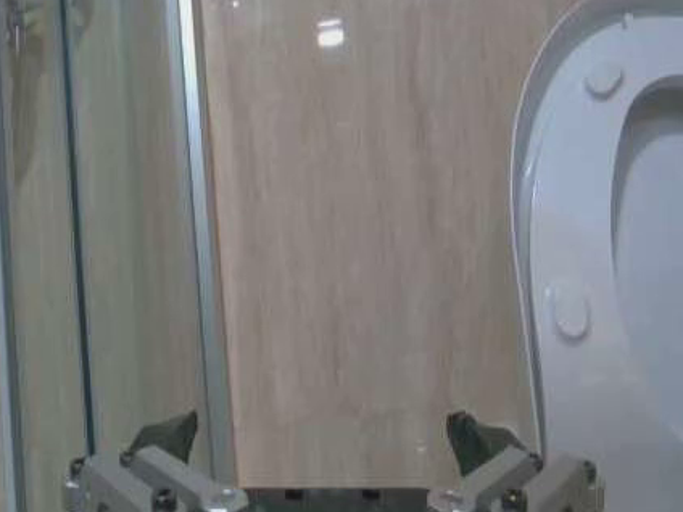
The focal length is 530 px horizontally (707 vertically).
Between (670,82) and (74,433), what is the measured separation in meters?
0.681

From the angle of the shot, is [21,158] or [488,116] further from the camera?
[488,116]

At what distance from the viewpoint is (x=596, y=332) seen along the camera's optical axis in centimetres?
52.5

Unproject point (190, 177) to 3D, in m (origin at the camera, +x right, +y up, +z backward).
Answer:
(-0.257, 0.099, -0.873)

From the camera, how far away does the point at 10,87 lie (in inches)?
18.78

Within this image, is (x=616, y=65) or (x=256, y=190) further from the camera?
(x=256, y=190)

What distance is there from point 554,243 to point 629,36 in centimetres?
23.3

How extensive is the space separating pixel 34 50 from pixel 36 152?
3.37 inches

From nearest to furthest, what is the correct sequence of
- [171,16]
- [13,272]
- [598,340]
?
1. [13,272]
2. [598,340]
3. [171,16]

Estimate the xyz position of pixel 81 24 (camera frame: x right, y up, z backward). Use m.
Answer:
(-0.284, 0.188, -0.553)

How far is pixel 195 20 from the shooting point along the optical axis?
3.028 ft

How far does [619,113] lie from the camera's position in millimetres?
601

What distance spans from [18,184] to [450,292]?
0.651 metres

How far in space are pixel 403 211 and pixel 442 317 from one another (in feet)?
0.487

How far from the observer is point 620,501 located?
1.673 ft

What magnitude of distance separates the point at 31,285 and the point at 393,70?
65.5cm

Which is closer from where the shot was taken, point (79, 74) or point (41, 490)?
point (41, 490)

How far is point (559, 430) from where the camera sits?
504 mm

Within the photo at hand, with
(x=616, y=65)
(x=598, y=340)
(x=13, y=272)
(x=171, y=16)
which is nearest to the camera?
(x=13, y=272)

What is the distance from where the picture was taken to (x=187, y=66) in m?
0.893

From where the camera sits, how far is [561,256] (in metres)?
0.552

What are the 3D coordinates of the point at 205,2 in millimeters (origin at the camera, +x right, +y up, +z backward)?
(-252, 346, -946)

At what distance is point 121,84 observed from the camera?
2.130 feet
